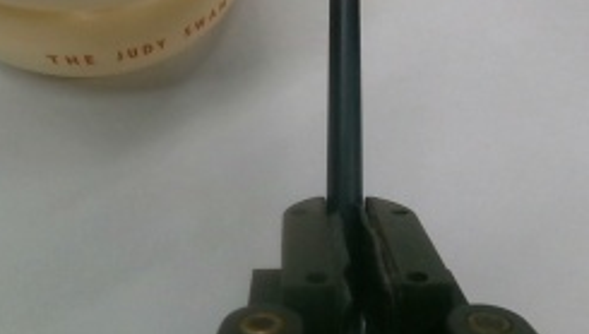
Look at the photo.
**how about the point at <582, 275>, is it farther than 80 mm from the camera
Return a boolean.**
true

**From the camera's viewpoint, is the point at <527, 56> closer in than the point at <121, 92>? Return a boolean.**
false

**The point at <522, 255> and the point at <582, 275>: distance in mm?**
24 mm

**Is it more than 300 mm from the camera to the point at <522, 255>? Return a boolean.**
false

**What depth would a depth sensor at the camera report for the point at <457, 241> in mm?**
171 mm

